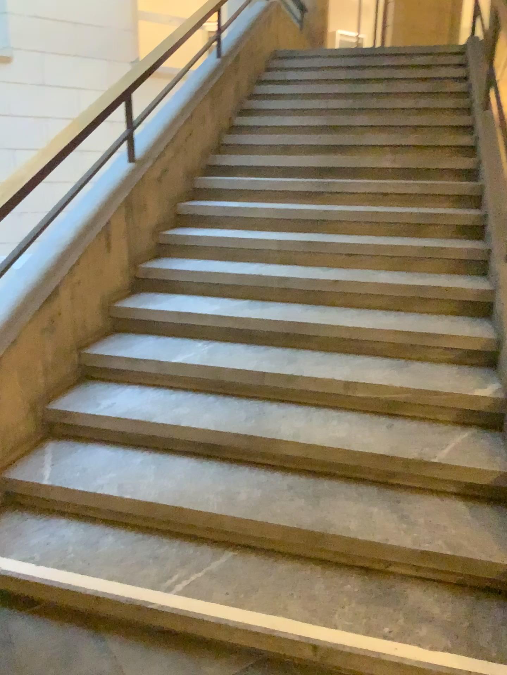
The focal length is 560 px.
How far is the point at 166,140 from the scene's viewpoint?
11.9ft

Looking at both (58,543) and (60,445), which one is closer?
(58,543)

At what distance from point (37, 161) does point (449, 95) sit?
3482 millimetres

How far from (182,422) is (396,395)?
0.92 m

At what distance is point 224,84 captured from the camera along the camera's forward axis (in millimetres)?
4559

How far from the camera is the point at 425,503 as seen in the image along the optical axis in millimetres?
2055

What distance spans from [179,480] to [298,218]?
1.97 m

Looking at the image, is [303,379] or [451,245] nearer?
[303,379]

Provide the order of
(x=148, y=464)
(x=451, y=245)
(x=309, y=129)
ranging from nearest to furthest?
(x=148, y=464) < (x=451, y=245) < (x=309, y=129)

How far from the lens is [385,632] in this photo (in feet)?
5.52

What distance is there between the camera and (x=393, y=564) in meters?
1.93

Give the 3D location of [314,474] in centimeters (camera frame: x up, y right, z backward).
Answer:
(-58, 25, -226)

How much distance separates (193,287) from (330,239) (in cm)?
89

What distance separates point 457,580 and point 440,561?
0.25ft

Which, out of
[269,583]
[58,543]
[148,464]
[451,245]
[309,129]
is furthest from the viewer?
[309,129]

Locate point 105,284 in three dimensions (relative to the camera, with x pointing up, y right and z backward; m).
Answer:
(0.24, -0.77, -2.97)

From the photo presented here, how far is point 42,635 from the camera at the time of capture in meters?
1.83

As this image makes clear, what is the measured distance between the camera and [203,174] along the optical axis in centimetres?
409

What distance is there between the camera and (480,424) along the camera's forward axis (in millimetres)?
2311

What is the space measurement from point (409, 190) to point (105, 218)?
6.67 ft

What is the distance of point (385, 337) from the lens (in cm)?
270

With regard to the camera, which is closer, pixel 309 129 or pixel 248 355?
pixel 248 355

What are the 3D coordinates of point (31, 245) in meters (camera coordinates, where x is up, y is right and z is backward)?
(0.39, -1.02, -2.61)
